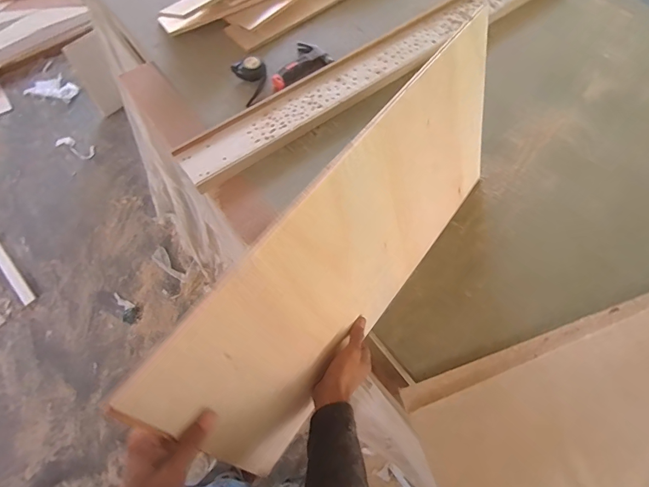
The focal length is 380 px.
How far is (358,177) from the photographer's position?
1.556 ft

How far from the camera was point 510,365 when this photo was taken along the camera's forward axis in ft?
2.120

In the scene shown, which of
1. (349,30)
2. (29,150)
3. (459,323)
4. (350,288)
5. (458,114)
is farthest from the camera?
(29,150)

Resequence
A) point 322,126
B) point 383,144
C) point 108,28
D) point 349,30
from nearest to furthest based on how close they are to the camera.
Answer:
point 383,144, point 322,126, point 349,30, point 108,28

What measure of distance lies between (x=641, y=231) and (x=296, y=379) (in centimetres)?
76.8

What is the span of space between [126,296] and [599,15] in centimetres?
177.5

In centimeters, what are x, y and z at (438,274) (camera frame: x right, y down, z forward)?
(21.6, 5.9, 72.6)

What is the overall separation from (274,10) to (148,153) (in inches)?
34.62

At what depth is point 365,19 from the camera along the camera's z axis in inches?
40.01

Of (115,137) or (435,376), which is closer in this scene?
(435,376)

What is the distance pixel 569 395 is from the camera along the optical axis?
62.2 centimetres

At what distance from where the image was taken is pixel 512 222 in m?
0.775

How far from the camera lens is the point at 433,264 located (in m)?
0.734

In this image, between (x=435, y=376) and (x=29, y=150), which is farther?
(x=29, y=150)

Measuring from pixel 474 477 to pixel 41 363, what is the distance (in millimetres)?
1464

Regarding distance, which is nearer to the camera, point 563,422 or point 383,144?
point 383,144

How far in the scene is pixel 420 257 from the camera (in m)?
0.729

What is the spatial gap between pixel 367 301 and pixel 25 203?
1.639m

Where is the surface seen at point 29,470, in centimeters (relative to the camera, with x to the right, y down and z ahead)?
(-92.3, 71.3, 121.8)

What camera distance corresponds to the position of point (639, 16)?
1055mm

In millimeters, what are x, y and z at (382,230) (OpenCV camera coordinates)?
(88, -19, 583)

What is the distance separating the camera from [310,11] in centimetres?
100.7

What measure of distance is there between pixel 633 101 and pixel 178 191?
1.522m
